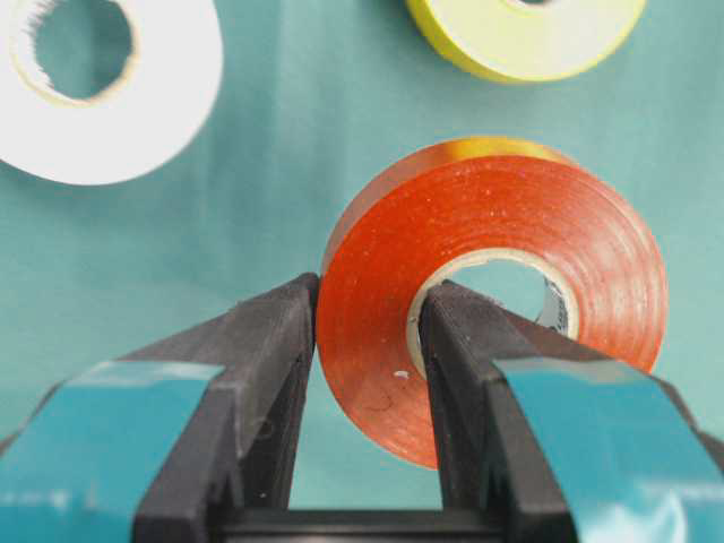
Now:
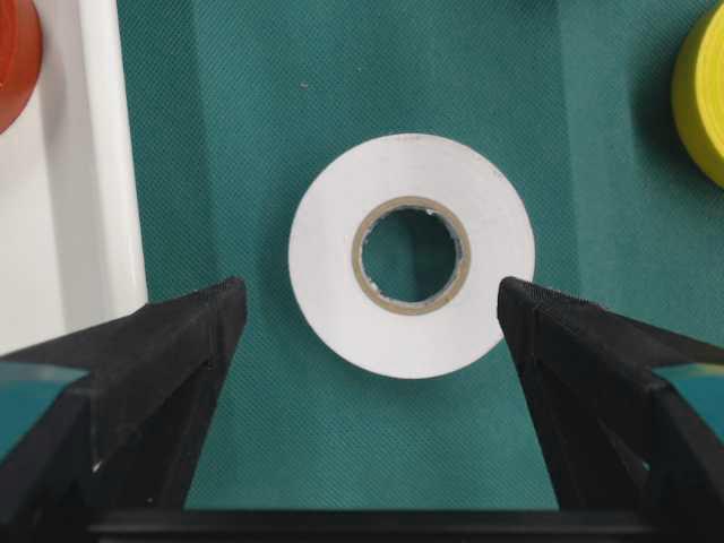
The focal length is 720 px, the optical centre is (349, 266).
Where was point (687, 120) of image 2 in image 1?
out of view
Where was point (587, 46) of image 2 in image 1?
out of view
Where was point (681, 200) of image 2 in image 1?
[396, 61]
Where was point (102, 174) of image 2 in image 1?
out of view
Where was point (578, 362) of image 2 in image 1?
on the gripper
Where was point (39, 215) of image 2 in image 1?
out of view
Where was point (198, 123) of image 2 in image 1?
out of view
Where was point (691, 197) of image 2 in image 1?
[406, 60]
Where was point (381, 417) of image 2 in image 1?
[36, 228]
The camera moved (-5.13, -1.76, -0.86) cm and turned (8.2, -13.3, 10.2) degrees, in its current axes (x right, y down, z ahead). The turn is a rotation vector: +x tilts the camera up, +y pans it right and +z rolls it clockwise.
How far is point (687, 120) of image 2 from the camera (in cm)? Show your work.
Same point in image 1: out of view, so can't triangulate
Depth by eye ≈ 23.0 cm
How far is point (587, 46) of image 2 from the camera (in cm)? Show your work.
Same point in image 1: out of view, so can't triangulate
Depth by eye ≈ 24.1 cm
